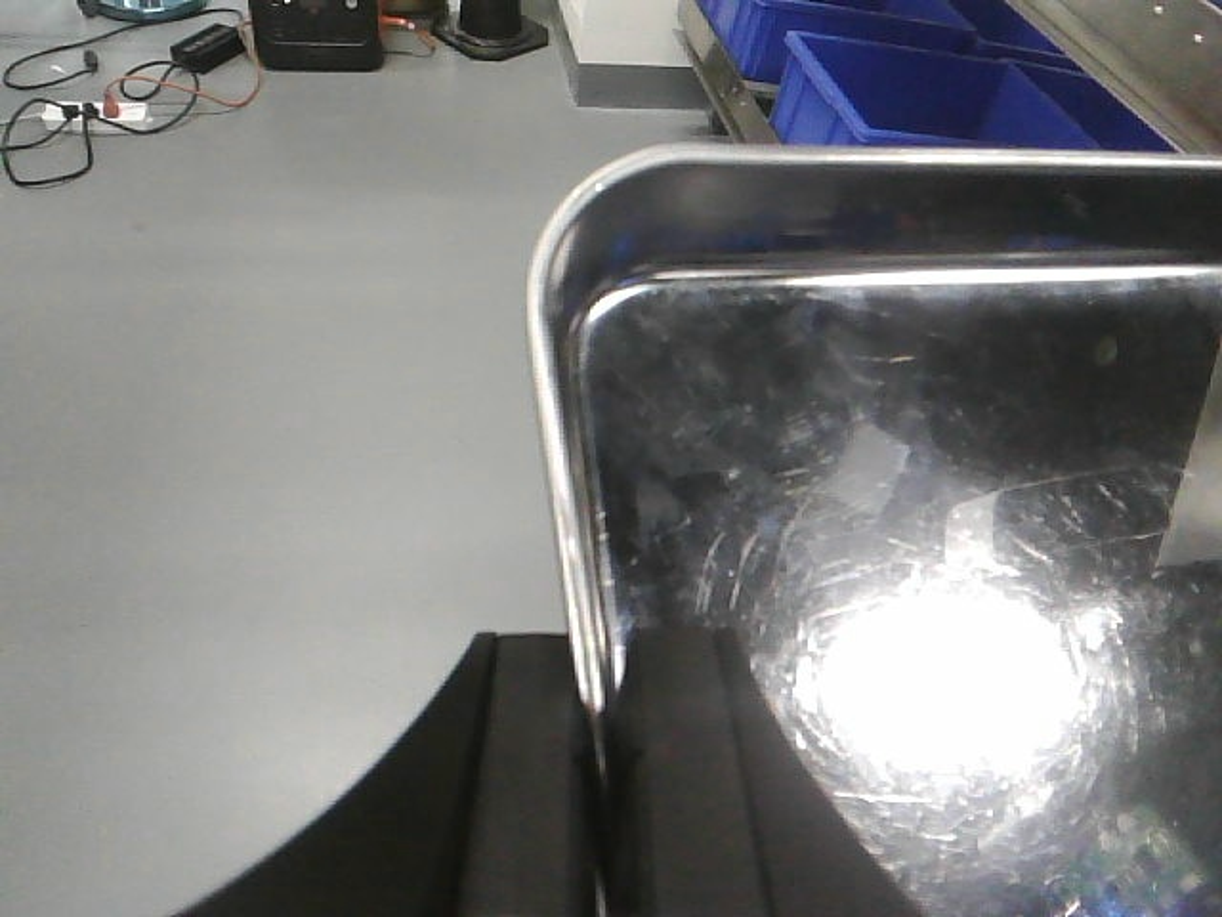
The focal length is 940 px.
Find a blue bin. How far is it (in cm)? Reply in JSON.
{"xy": [902, 100], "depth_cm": 189.1}
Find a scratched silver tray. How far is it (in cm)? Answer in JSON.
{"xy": [881, 409], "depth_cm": 19.7}
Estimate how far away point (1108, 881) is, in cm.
17.0
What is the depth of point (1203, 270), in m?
0.251
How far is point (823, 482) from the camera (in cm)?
18.8
